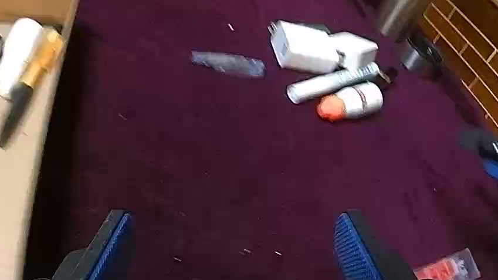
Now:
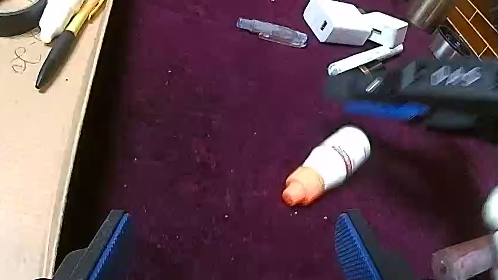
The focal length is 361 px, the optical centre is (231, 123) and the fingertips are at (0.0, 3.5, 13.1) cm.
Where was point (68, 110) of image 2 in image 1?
[26, 164]
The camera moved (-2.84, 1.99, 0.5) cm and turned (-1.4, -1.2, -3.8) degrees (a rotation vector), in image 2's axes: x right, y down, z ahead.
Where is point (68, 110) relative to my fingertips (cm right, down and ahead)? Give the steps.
Same point in image 1: (26, 164)
Lens distortion: too large to triangulate
Depth: about 19.4 cm
Right of the camera: about -9.5 cm
Down from the camera: about -0.8 cm
From the fingertips = (right, down, depth) - fingertips = (-9.5, -0.8, 19.4) - (0.0, 3.5, 13.1) = (-9.5, -4.3, 6.3) cm
Would the fingertips close on that exact spot? no
